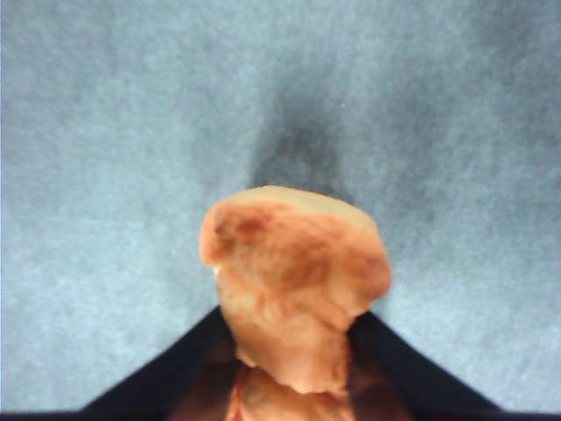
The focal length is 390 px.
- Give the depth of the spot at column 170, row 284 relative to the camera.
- It's about 15.0 cm away.
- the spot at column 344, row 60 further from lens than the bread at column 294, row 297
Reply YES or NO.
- YES
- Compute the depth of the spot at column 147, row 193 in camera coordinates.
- I'd say 14.2 cm.
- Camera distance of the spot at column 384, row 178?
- I'd estimate 12.7 cm.
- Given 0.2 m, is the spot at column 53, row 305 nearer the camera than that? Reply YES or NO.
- YES
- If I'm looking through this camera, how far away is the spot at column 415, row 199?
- Estimated at 12.7 cm.
